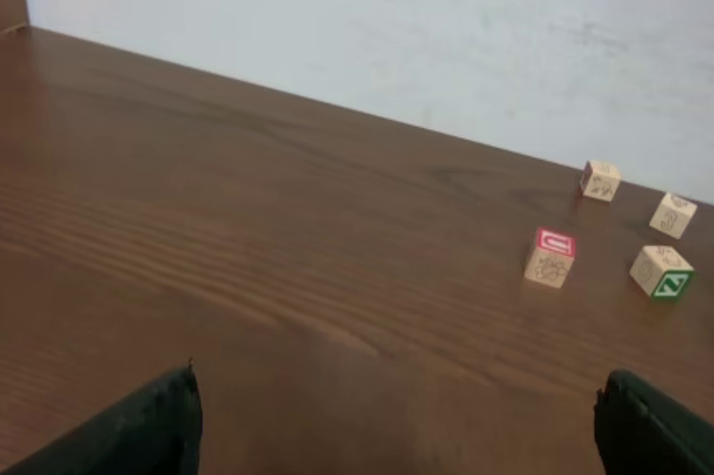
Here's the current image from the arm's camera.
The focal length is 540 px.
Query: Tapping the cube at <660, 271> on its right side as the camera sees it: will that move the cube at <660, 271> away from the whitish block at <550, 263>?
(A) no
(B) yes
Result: A
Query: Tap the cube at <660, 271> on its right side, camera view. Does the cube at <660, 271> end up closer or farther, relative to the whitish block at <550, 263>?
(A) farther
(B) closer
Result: B
